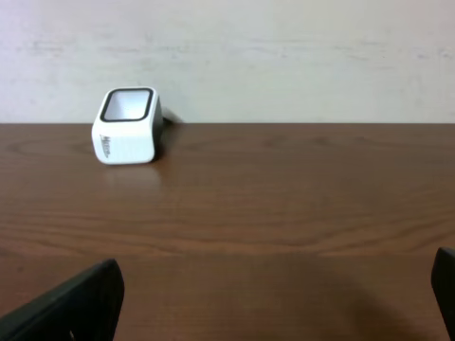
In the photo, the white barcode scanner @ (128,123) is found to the left of the gripper.
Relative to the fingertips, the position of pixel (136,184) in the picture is higher.
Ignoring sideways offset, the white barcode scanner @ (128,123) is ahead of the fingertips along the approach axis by 37.0 cm.
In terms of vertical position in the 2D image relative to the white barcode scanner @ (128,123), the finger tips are further down.
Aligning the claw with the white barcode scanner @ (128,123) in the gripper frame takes 21.4 cm left and 5.6 cm down.
